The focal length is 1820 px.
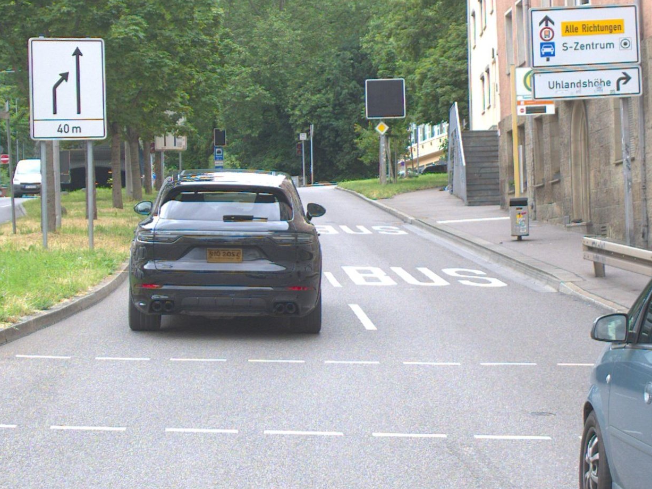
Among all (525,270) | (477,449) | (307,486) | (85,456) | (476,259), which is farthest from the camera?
(476,259)

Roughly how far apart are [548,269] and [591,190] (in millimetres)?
10242

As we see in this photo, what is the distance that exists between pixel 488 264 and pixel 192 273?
13663mm

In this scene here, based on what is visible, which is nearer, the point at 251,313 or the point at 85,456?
the point at 85,456

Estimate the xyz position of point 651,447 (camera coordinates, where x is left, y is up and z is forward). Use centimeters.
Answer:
(-145, -90, 817)

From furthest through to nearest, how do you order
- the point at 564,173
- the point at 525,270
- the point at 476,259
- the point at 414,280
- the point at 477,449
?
the point at 564,173 > the point at 476,259 > the point at 525,270 > the point at 414,280 > the point at 477,449

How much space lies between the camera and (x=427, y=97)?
251 ft

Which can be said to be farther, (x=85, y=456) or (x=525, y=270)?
(x=525, y=270)

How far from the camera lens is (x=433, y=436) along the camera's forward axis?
12.3m

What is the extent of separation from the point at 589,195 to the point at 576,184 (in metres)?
1.60

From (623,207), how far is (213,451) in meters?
23.5

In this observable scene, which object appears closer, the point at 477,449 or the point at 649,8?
the point at 477,449

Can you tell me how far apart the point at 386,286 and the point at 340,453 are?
43.8 feet

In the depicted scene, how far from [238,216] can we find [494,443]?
19.3ft

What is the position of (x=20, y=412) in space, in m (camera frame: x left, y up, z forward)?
(2.16, -1.19, 12.85)

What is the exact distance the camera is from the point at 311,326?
18.1m

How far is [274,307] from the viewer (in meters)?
17.4

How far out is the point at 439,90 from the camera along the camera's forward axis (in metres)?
71.5

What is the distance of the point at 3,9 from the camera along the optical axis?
31798 mm

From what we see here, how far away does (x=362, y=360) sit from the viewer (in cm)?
1669

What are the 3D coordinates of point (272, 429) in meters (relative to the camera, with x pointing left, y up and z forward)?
(0.36, -1.25, 12.44)

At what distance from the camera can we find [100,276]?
75.8 ft

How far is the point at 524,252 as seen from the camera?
3063 cm
